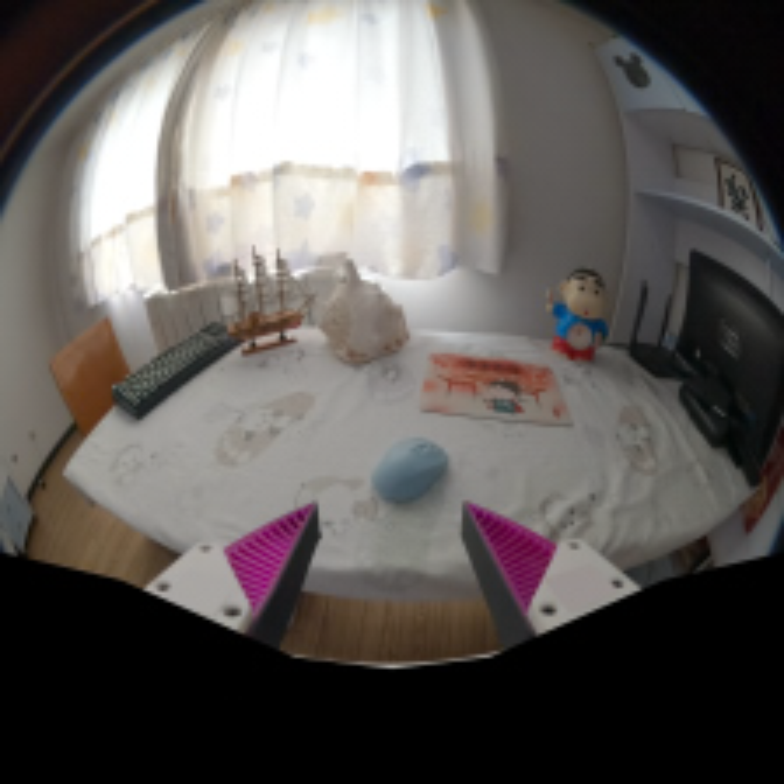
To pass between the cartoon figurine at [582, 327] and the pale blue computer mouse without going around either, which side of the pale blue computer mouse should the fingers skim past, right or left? Right.
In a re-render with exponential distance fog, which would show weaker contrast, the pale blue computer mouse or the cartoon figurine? The cartoon figurine.
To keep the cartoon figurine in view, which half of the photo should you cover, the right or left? Left.
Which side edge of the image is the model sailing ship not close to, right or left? Right.
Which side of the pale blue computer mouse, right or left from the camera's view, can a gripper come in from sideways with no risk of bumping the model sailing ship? Right.
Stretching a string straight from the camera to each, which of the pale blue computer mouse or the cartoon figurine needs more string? The cartoon figurine.
